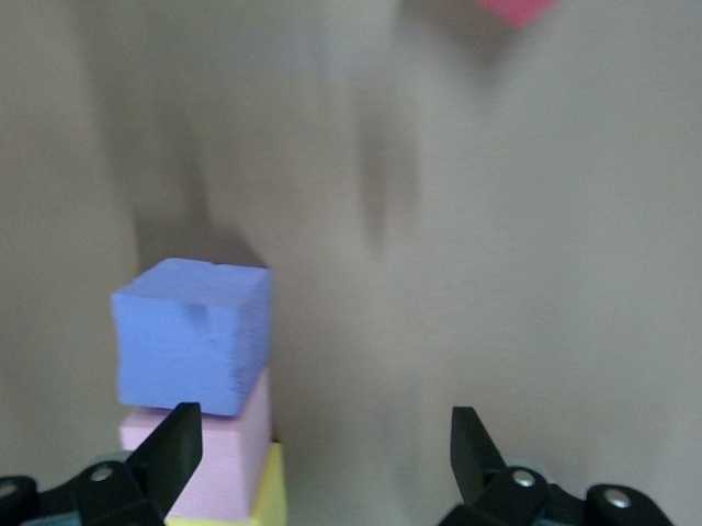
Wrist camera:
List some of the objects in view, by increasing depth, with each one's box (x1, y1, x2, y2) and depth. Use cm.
blue cube: [111, 259, 272, 416]; 19.6 cm
pink cube: [120, 369, 272, 522]; 21.6 cm
yellow cube: [167, 443, 287, 526]; 26.0 cm

